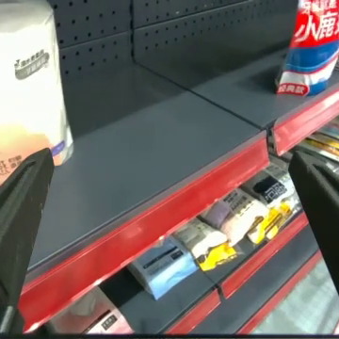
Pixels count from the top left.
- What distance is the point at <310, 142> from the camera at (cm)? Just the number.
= 104.9
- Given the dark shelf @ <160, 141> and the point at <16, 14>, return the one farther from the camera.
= dark shelf @ <160, 141>
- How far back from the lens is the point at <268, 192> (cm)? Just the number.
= 78.9
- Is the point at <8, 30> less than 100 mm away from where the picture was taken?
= no
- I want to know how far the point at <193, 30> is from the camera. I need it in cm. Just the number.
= 65.8
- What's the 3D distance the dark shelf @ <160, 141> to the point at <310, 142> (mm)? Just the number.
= 808
